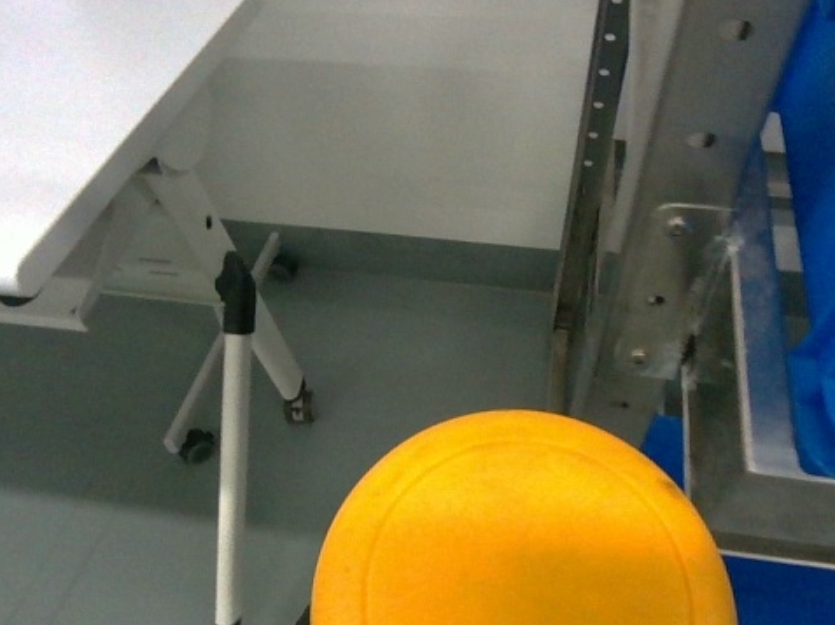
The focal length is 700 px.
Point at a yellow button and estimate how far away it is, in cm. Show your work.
Location: (527, 601)
Opposite edges: (312, 599), (732, 599)
Apparent size = 732 - 312 = 420 px
Physical size ~ 4.0 cm
Distance from the camera = focal length * physical size / apparent size = 700 * 4.0 / 420 = 6.7 cm
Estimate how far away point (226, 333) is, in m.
0.88
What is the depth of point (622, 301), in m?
0.41
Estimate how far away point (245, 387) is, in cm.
89.8
